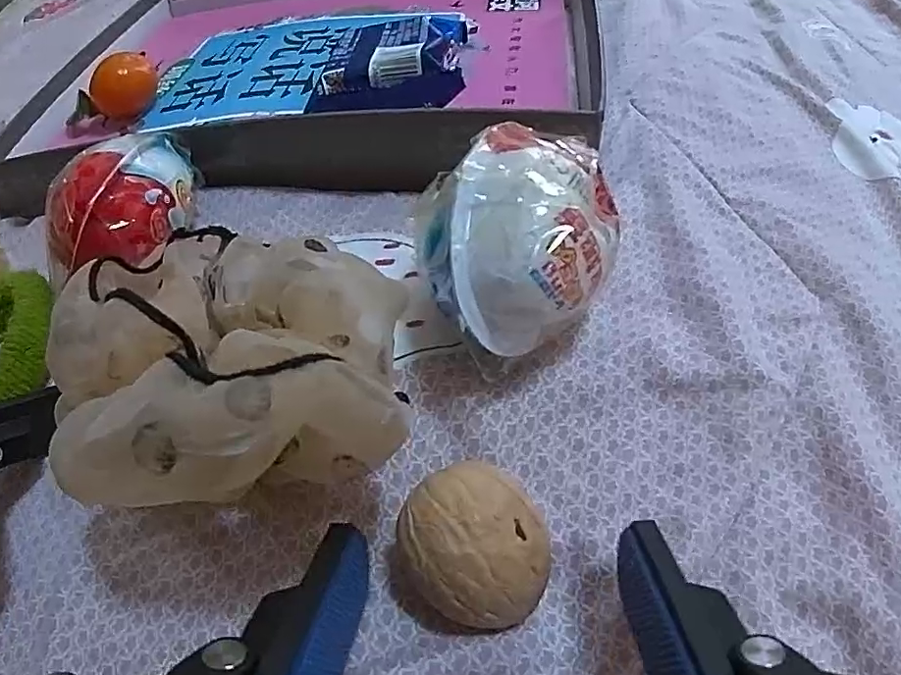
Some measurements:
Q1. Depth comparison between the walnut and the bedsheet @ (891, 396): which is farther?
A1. bedsheet

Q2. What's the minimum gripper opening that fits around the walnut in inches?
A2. 1.1

